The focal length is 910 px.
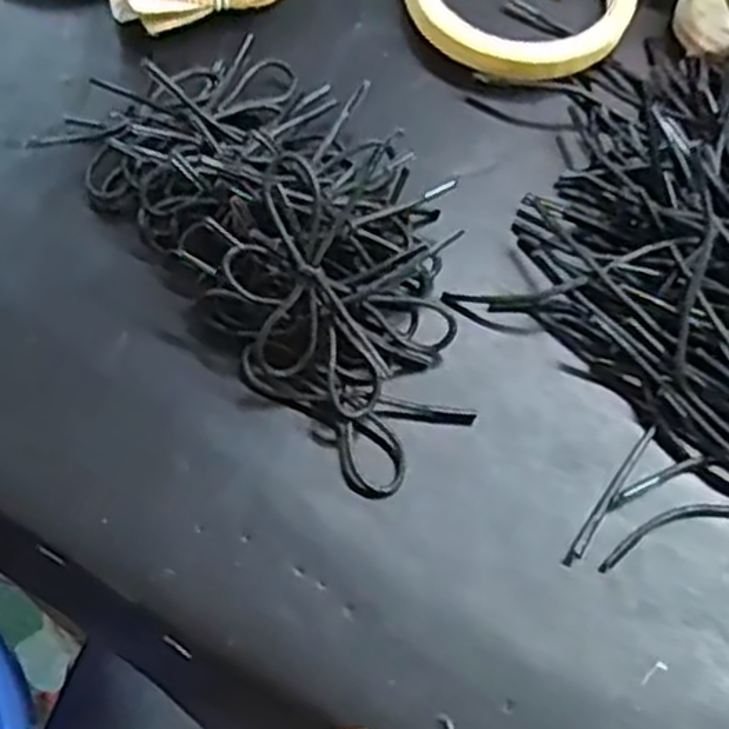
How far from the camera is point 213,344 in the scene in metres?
0.326

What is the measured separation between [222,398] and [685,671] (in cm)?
17.6

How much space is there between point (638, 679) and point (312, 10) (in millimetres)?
290

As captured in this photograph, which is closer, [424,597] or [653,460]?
[424,597]

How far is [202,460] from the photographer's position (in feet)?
1.003

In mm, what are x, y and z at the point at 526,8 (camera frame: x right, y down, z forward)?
(67, -149, 406)

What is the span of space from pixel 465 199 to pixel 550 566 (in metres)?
0.147

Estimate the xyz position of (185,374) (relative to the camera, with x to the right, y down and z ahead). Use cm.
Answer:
(-6.4, 0.4, 32.0)

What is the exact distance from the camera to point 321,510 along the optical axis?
0.303 m

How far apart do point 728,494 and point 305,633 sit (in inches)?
6.09

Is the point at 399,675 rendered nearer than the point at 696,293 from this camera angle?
Yes

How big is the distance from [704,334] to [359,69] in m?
0.172

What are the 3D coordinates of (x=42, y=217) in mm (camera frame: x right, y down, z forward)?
(-123, -56, 342)

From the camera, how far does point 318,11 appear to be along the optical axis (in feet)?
1.298

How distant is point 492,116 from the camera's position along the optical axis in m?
0.385

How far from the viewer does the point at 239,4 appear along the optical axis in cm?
38.0

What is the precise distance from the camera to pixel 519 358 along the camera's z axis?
343 millimetres

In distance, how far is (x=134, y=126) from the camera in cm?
34.5

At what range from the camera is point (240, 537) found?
0.973ft

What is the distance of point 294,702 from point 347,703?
0.054 feet

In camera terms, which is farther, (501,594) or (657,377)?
(657,377)
